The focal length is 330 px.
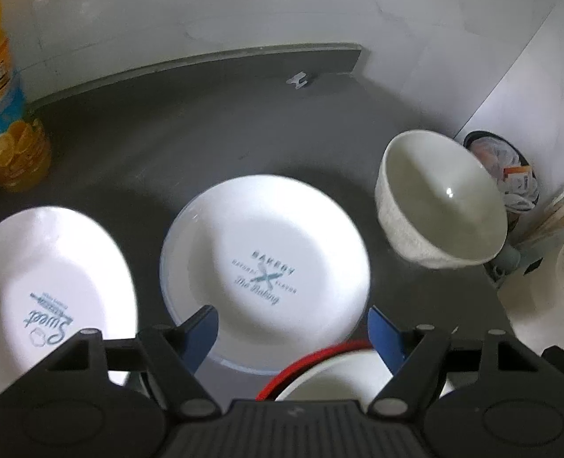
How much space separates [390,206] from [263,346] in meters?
0.158

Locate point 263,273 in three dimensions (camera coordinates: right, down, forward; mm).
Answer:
(-17, 40, 293)

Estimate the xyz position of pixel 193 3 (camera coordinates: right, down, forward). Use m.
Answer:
(-0.098, -0.242, 0.287)

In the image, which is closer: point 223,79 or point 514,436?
point 514,436

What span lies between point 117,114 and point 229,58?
15.3 centimetres

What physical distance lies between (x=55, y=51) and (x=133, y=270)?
0.822 ft

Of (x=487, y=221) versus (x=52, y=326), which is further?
(x=487, y=221)

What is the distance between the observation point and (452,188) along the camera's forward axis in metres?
0.345

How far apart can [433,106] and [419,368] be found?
0.781m

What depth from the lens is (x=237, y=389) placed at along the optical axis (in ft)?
0.815

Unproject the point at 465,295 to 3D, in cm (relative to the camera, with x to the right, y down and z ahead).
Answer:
(20.7, 7.5, 32.8)

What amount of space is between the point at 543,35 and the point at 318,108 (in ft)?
2.245

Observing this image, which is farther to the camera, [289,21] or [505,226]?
[289,21]

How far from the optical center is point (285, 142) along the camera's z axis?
14.78 inches

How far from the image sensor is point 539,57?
1.819 ft

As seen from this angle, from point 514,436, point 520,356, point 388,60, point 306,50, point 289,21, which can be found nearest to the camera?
point 514,436

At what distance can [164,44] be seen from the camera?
12.53 inches

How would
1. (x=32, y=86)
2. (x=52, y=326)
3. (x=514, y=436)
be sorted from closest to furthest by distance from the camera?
(x=514, y=436) → (x=52, y=326) → (x=32, y=86)

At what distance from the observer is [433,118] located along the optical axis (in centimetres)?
75.1

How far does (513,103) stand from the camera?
68.5 centimetres

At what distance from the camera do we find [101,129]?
0.339m

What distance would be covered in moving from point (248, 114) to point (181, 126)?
0.274 ft

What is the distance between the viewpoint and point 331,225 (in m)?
0.305
